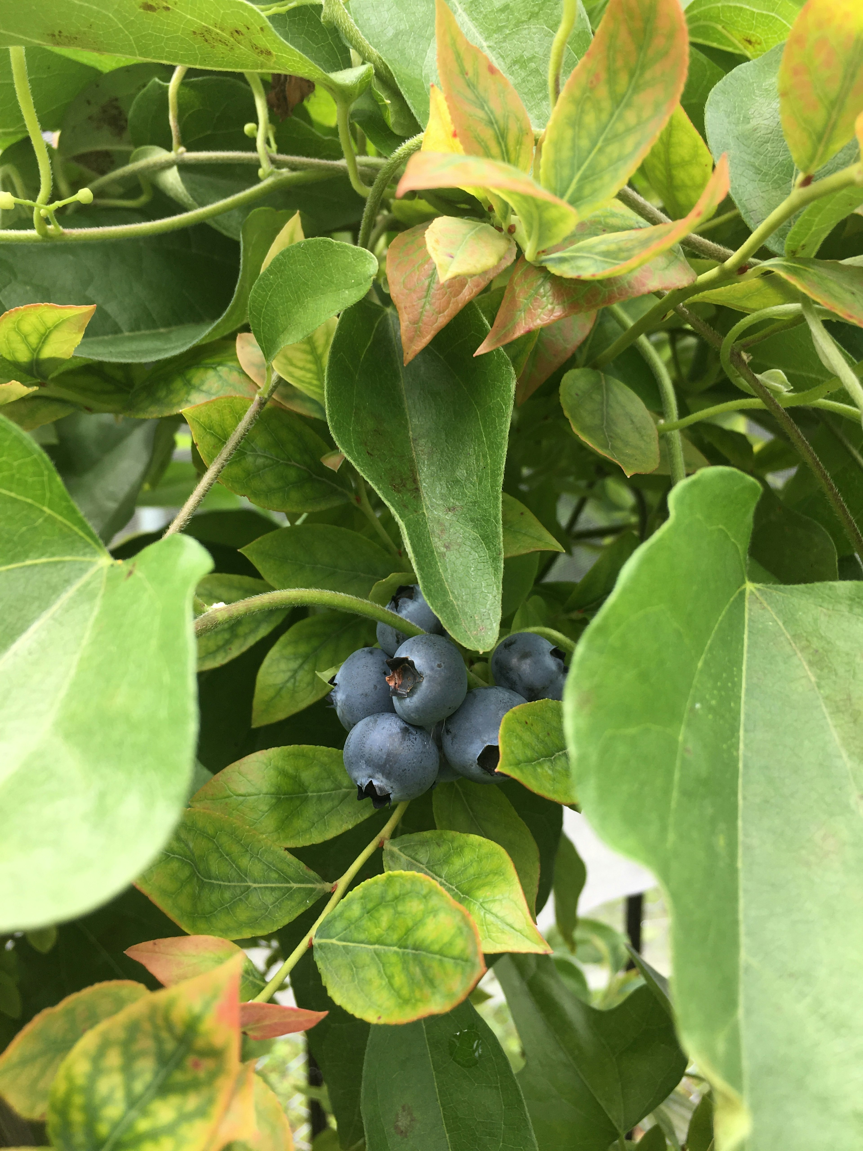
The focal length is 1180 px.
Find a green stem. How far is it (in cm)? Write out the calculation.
Location: (303, 601)
Edges: (199, 617), (422, 631)
Size in pixels = √((422 − 199)² + (631 − 617)²) = 223 px
Real size ≈ 3.4 cm
Distance from the camera = focal length × real size / size in pixels = 1180 × 3.4 / 223 = 18.0 cm
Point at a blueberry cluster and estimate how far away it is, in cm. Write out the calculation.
Location: (432, 705)
Edges: (344, 746), (558, 649)
Size in pixels = √((558 − 344)² + (746 − 649)²) = 235 px
Real size ≈ 3.8 cm
Distance from the camera = focal length × real size / size in pixels = 1180 × 3.8 / 235 = 19.1 cm
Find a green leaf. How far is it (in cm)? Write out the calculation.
Location: (430, 452)
Edges: (375, 304), (489, 646)
Size in pixels = √((489 − 375)² + (646 − 304)²) = 360 px
Real size ≈ 5.7 cm
Distance from the camera = focal length × real size / size in pixels = 1180 × 5.7 / 360 = 18.7 cm
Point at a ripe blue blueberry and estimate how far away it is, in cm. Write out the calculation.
Location: (390, 760)
Edges: (348, 736), (433, 783)
Size in pixels = √((433 − 348)² + (783 − 736)²) = 97 px
Real size ≈ 1.5 cm
Distance from the camera = focal length × real size / size in pixels = 1180 × 1.5 / 97 = 18.2 cm
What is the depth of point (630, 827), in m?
0.13
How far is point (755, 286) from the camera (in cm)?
18.6
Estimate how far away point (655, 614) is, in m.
0.14
